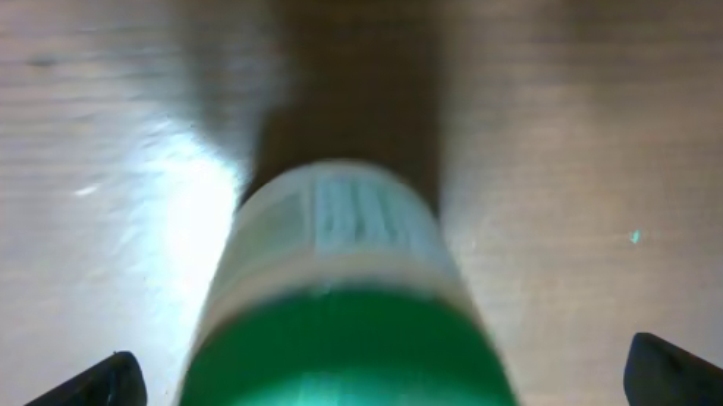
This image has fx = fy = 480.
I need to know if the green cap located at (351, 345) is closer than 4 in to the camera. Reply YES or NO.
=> YES
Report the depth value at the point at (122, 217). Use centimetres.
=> about 14.3 cm
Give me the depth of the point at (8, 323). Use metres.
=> about 0.156 m
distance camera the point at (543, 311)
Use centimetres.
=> about 17.3 cm
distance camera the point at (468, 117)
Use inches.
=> about 5.4 in
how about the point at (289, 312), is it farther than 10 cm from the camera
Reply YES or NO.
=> NO
